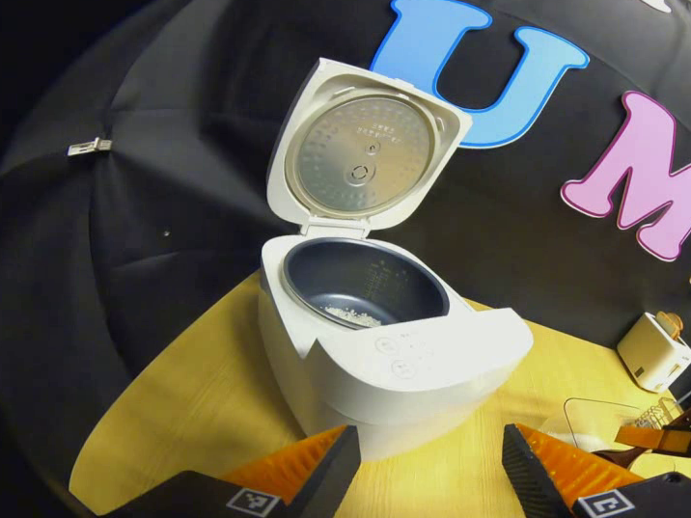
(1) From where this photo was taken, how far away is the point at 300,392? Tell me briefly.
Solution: 24 cm, roughly.
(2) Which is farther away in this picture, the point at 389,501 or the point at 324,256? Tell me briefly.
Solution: The point at 324,256 lies farther out.
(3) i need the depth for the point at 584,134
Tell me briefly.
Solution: The camera is 36 cm from the point at 584,134.
